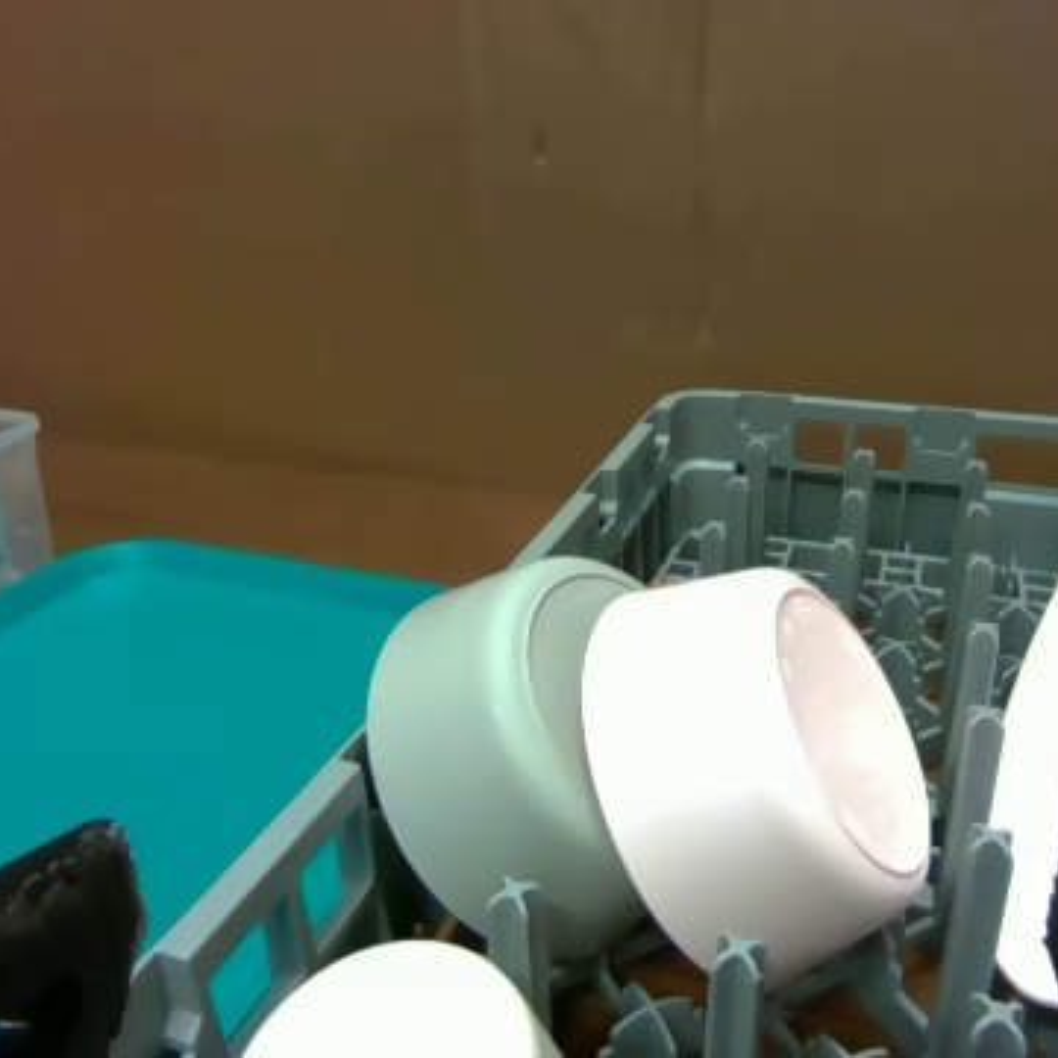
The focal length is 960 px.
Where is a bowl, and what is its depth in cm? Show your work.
Location: (753, 759)
Endpoints: (673, 587), (834, 949)
Span in pixels = sqrt((834 - 673)^2 + (949 - 587)^2) = 396 px
Real span ≈ 10.2 cm
Distance = focal length * real span / span in pixels = 960 * 10.2 / 396 = 24.7 cm
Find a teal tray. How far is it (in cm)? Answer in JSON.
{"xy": [133, 695], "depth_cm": 45.2}
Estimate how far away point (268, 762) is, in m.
0.405
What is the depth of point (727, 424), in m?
0.534
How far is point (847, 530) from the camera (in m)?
0.519
